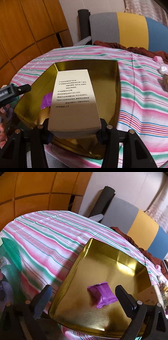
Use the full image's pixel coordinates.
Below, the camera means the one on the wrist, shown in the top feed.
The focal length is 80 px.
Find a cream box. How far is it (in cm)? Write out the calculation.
Position in the image: (73, 98)
Edge pixels: (50, 106), (96, 103)
Span in the image = sqrt((96 - 50)^2 + (106 - 103)^2) = 46 px
Physical span: about 5.3 cm
Distance = focal length * physical span / span in the image = 80 * 5.3 / 46 = 9.2 cm
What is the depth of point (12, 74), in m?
0.625
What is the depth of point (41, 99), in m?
0.276
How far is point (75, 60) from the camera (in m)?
0.305
